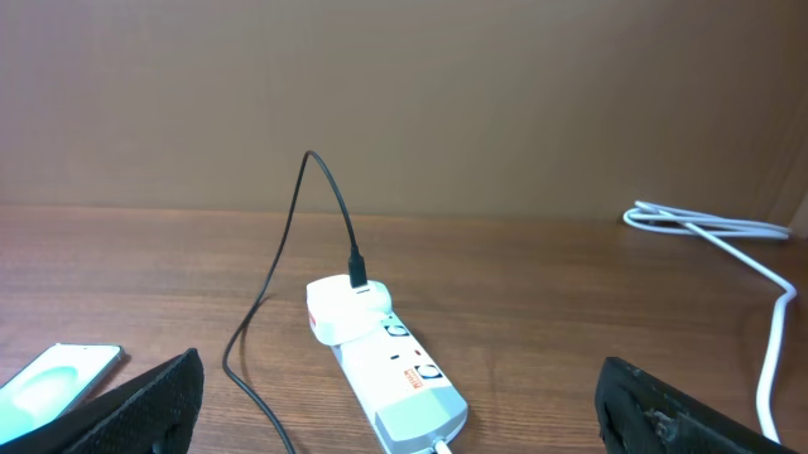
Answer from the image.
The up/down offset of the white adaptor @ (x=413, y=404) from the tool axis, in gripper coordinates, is 6 inches down.
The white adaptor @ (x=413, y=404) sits 8 inches from the gripper's fingertips.
